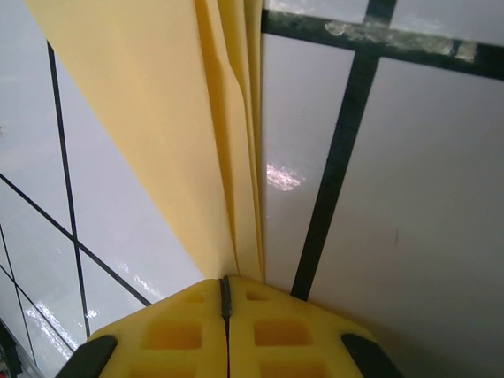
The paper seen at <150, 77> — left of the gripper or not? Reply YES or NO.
YES

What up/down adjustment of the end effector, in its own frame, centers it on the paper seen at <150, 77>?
up 2.2 inches

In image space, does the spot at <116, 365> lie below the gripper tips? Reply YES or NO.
YES

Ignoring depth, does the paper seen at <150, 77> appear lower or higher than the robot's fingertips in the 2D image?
higher

